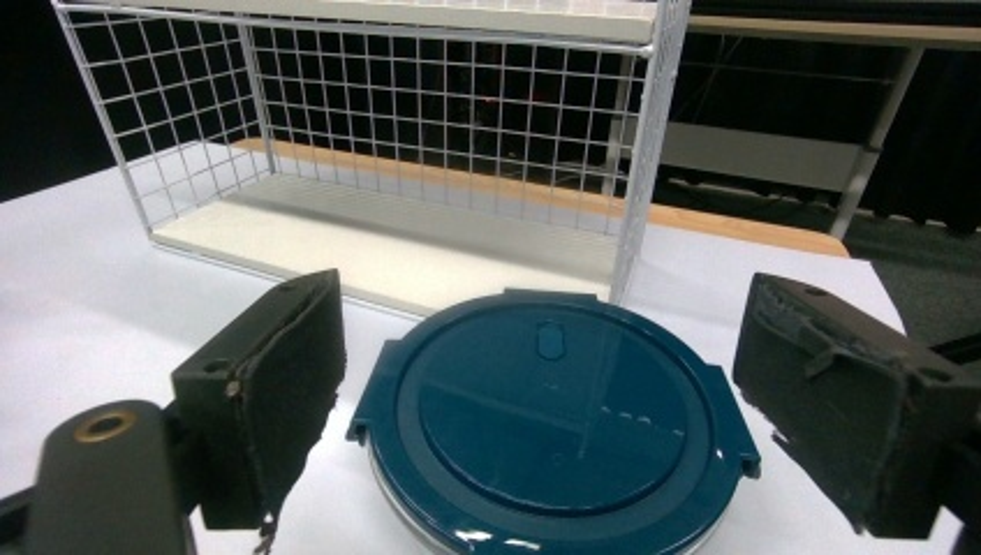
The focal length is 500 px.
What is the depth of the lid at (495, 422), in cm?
19.5
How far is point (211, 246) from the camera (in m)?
0.415
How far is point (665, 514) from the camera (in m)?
0.162
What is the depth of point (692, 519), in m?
0.161
